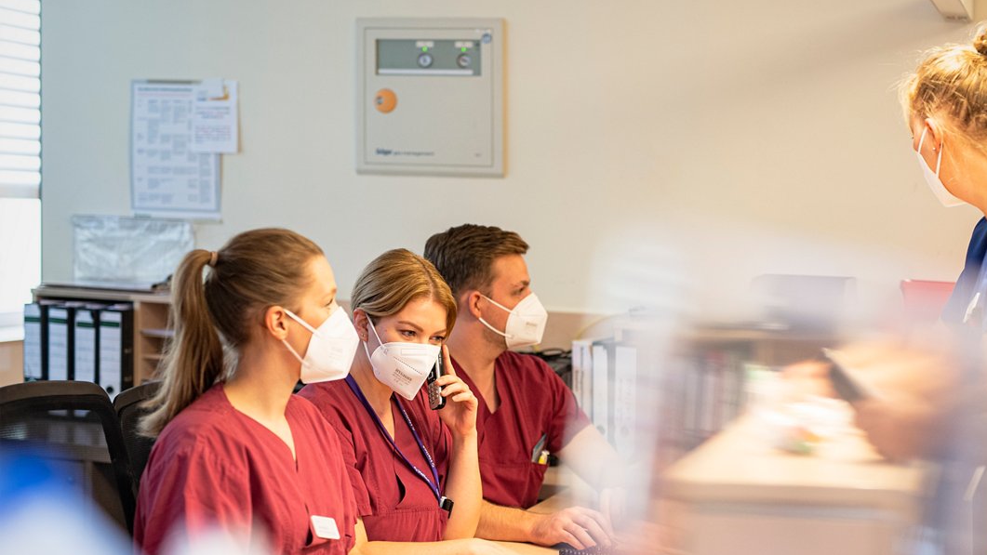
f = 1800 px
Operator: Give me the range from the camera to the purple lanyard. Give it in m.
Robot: 3.46 metres
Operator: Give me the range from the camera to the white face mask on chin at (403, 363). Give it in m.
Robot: 3.43 metres
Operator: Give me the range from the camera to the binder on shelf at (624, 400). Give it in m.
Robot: 4.38 metres
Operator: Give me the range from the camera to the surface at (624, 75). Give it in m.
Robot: 4.84 metres
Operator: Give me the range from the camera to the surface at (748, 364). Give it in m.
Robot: 2.14 metres
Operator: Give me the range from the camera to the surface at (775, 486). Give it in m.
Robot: 2.06 metres
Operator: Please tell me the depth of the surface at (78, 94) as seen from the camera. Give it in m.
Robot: 5.33 metres
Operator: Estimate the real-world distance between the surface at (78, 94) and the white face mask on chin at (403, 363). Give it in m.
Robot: 2.37 metres
